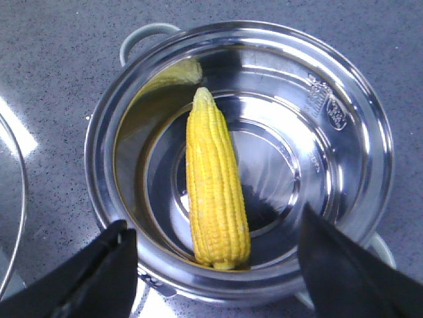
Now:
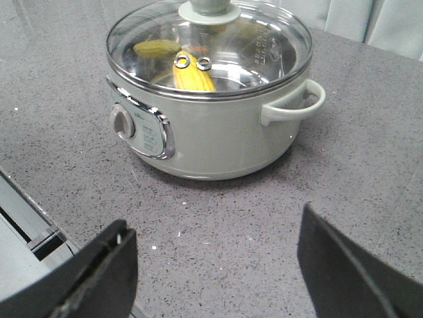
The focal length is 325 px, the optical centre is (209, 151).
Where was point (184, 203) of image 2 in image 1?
out of view
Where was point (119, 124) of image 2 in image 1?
hidden
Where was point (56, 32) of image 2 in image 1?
out of view
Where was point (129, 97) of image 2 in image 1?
hidden
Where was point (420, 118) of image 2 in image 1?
out of view
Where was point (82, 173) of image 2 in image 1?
hidden
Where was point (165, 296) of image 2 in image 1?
out of view
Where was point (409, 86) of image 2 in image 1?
out of view
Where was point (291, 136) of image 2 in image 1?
hidden
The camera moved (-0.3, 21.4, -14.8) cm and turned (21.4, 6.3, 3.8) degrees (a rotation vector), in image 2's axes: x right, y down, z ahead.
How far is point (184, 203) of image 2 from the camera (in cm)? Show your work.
Same point in image 1: out of view, so can't triangulate
Depth by eye ≈ 38.4 cm
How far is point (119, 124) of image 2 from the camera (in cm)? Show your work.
Same point in image 1: hidden, so can't triangulate
Depth by eye ≈ 35.6 cm
